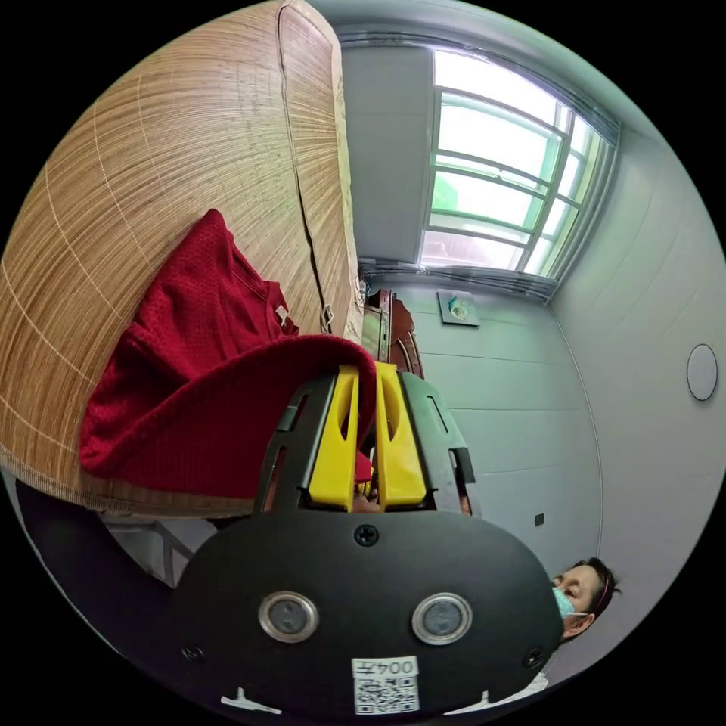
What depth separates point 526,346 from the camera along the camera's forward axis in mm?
2311

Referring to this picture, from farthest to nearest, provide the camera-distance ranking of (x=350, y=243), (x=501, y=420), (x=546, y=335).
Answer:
(x=546, y=335) > (x=501, y=420) > (x=350, y=243)

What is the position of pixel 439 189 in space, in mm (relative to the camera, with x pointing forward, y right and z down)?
(1796, 826, -2007)

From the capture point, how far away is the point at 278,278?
503 millimetres

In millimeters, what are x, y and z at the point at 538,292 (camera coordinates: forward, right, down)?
(2516, 2685, -1181)

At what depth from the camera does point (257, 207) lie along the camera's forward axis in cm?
34.2

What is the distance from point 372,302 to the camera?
2.478 metres

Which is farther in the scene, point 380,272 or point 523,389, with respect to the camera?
point 380,272

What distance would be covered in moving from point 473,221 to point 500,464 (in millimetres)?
2769

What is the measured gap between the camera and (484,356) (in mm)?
2260

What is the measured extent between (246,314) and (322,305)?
630 millimetres

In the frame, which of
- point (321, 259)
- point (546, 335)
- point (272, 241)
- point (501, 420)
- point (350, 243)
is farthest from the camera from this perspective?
point (546, 335)

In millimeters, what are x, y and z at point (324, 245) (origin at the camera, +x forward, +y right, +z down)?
(836, -182, -541)

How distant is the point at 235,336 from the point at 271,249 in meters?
0.277

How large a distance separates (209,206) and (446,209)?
270.3 centimetres

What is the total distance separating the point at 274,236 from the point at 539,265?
12.038 ft

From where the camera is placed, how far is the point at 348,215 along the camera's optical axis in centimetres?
130.2

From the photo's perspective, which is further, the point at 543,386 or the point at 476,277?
the point at 476,277

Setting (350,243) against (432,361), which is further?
(432,361)

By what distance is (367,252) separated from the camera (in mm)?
2511

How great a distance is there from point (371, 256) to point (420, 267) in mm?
669

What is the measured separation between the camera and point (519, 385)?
2054 mm

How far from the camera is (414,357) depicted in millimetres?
2213
